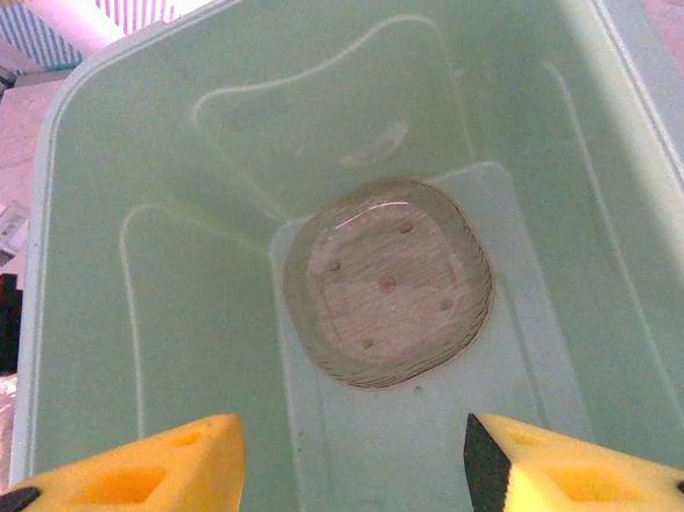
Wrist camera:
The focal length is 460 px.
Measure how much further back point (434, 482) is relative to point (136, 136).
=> 1.6 inches, approximately.
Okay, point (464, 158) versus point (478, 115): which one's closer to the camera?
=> Closer: point (478, 115)
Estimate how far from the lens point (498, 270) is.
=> It's about 12.6 inches away.
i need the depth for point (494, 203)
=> Depth: 13.2 inches.
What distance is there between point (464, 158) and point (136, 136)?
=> Roughly 8.6 inches in a straight line.
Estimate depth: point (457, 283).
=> Point (457, 283) sits about 12.8 inches away.
